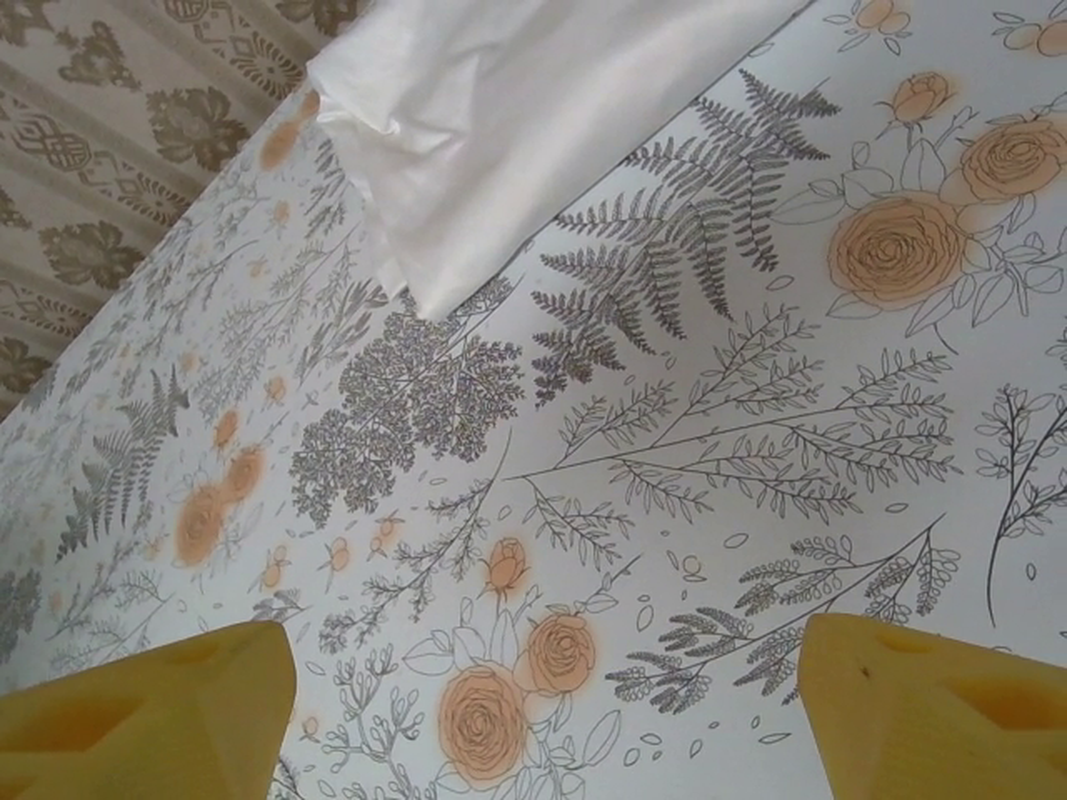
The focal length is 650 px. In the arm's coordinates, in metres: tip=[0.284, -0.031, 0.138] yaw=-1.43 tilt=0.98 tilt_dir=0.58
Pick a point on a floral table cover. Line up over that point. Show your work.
Floral table cover: at (542, 525)
Going straight down, the gripper lands at: (774, 662)
Error right in the picture ~ -0.078 m
Error up in the picture ~ 0.050 m
Picture right, in the arm's axes = (cos(yaw), sin(yaw)) = (cos(-1.43), sin(-1.43)) = (0.140, -0.990)
Picture up, in the arm's axes = (-sin(yaw), cos(yaw)) = (0.990, 0.140)
Move = error right * picture right + error up * picture up = -0.078 * (0.140, -0.990) + 0.050 * (0.990, 0.140) = (0.039, 0.084) m
New position = tip + move = (0.284, -0.031) + (0.039, 0.084) = (0.323, 0.053) m
Distance to move = sqrt(0.039**2 + 0.084**2) = 0.093 m
Lined up to begin with (within 0.02 m)? 0.093 >= 0.02, so no
